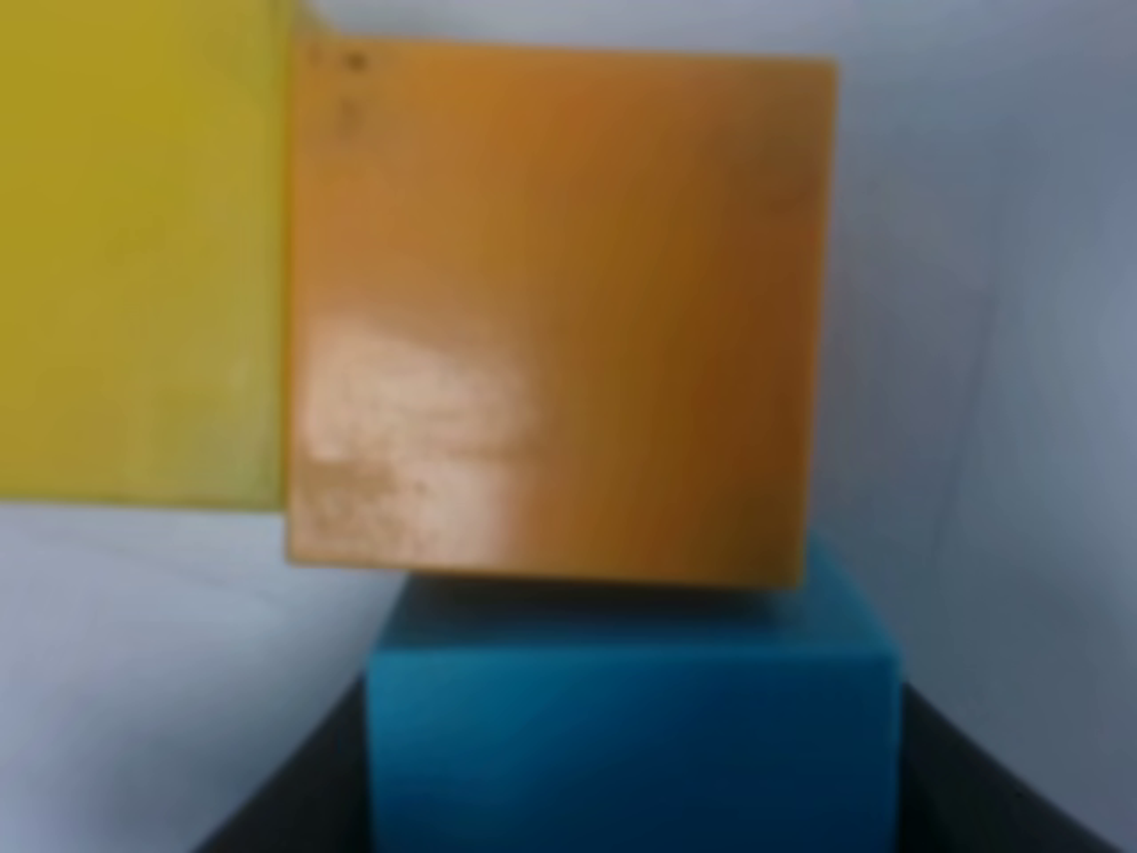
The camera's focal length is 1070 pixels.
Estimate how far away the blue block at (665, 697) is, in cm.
9.2
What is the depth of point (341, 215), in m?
0.089
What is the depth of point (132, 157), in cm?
9.0
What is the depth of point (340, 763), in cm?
9.6
